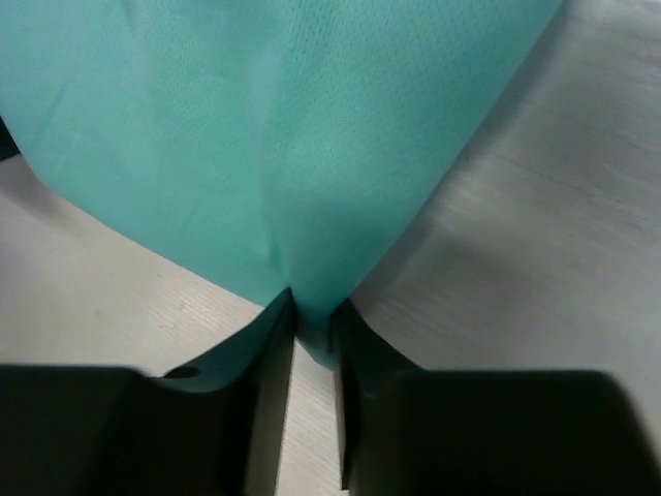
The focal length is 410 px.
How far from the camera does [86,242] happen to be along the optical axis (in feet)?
0.71

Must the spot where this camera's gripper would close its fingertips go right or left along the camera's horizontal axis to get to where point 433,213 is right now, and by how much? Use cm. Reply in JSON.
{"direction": "right", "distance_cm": 3.7}

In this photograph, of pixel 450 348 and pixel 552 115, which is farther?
pixel 450 348

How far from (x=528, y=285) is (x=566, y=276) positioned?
0.01 m

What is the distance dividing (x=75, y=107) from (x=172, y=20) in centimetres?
6.8

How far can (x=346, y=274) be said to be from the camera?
13.0 centimetres

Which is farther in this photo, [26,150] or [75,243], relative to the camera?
[75,243]

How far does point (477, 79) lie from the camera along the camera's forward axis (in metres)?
0.09

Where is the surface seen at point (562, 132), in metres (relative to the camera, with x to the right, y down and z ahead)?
(0.056, -0.029, 0.097)

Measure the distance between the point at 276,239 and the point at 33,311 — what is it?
255mm

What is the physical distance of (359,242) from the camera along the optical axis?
0.12m

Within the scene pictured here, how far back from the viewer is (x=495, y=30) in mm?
87

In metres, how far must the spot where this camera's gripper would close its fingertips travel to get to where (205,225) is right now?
0.05

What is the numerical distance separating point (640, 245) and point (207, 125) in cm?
13.0

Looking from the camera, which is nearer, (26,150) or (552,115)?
(552,115)

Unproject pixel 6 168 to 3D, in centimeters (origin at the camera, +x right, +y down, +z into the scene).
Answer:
(-18.4, -4.8, 22.7)

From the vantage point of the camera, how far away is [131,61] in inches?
5.40

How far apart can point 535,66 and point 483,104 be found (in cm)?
1.4

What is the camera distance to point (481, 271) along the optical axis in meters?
0.12

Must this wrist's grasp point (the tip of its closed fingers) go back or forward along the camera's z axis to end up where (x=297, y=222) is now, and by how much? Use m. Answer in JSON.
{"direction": "back", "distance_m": 0.025}

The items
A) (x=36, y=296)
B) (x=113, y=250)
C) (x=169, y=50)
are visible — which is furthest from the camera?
(x=36, y=296)

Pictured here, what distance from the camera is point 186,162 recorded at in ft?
0.48

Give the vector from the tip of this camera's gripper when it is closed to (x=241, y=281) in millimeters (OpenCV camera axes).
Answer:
(-29, -6, 8)

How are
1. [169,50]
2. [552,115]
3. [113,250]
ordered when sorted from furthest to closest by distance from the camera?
1. [113,250]
2. [169,50]
3. [552,115]

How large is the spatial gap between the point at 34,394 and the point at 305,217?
95 mm

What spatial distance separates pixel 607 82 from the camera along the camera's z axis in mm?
89

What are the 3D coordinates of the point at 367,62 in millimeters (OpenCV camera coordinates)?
(9, -47, 99)
